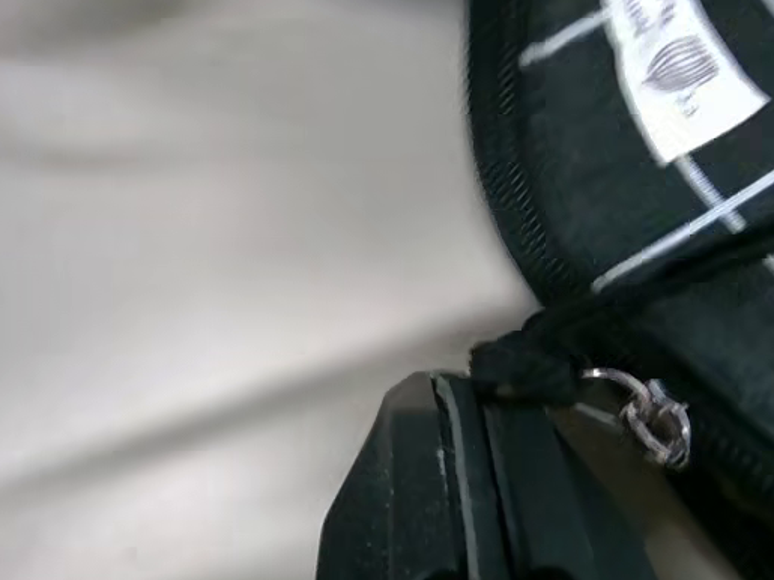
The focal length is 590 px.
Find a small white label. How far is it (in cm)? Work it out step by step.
Location: (687, 90)
Opposite edges: (619, 77), (710, 24)
Span in pixels = sqrt((710 - 619)^2 + (77 - 24)^2) = 105 px
True span ≈ 1.9 cm
Depth = focal length * true span / span in pixels = 590 * 1.9 / 105 = 10.7 cm
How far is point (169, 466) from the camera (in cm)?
11.0
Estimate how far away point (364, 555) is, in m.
0.06
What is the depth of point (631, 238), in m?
0.10
